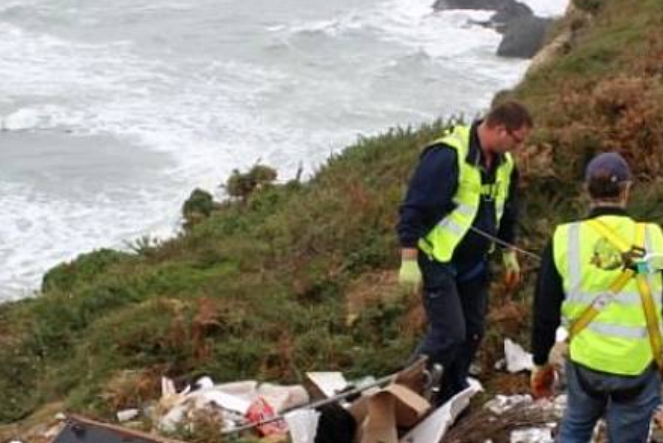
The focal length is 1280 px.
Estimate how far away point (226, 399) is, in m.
8.250
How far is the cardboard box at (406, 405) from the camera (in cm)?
701.6
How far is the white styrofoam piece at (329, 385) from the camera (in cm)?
844.5
